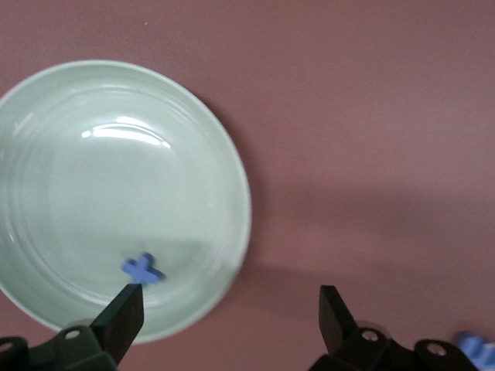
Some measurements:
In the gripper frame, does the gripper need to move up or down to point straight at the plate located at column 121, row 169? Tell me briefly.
It's up in the gripper's frame.

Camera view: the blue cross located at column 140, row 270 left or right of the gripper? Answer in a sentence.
In the photo, the blue cross located at column 140, row 270 is found to the left of the gripper.

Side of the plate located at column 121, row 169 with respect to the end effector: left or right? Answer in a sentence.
For alignment with the plate located at column 121, row 169, the direction of travel is left.

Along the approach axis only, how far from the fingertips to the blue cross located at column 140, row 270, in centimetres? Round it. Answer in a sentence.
Depth-wise, along the approach, the blue cross located at column 140, row 270 lies in front of the fingers by 6 cm.

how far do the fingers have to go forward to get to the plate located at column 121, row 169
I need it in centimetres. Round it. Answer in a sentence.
The remaining forward travel before the fingers are even with the plate located at column 121, row 169 is 6 cm.

